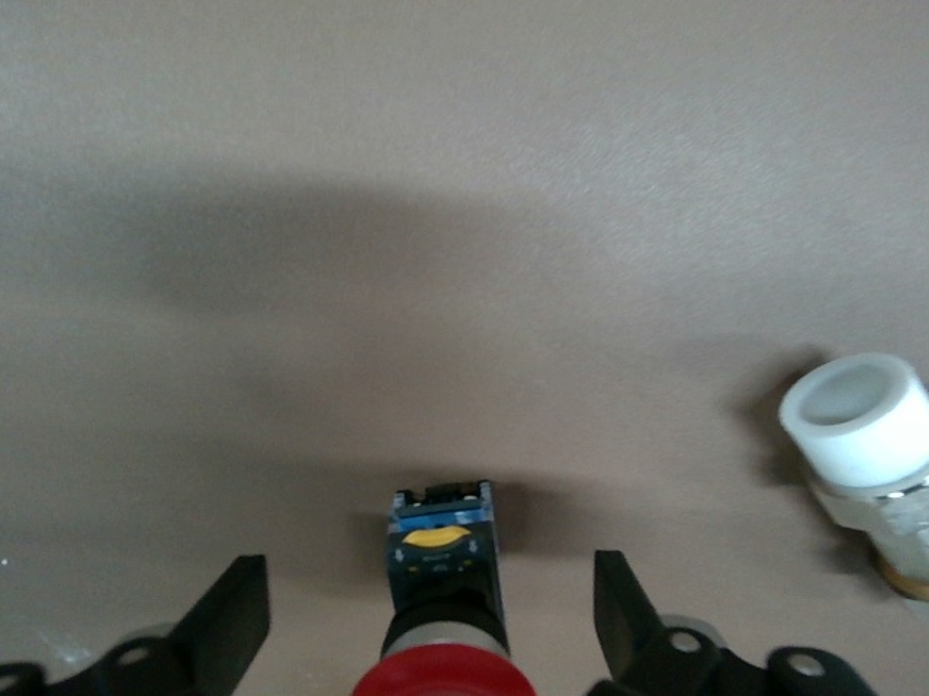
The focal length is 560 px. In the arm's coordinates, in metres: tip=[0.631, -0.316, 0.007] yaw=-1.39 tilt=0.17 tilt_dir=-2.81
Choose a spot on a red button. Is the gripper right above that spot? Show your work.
Red button: at (442, 579)
Spot straight below the gripper: (435, 532)
Gap right in the picture ≈ 0.003 m
Gap up in the picture ≈ 0.012 m (as if seen from straight overhead; perspective puts the point's pixel below the landing spot)
Picture right, in the arm's axes = (cos(yaw), sin(yaw)) = (cos(-1.39), sin(-1.39)) = (0.180, -0.984)
Picture up, in the arm's axes = (-sin(yaw), cos(yaw)) = (0.984, 0.180)
Move = gap right × picture right + gap up × picture up = 0.003 × (0.180, -0.984) + 0.012 × (0.984, 0.180) = (0.012, -0.001) m
Goal = tip + move = (0.631, -0.316) + (0.012, -0.001) = (0.643, -0.317) m
Length of the move = √(0.012² + (-0.001)²) = 0.012 m
Lined up (within 0.02 m)? 0.012 < 0.02, so yes
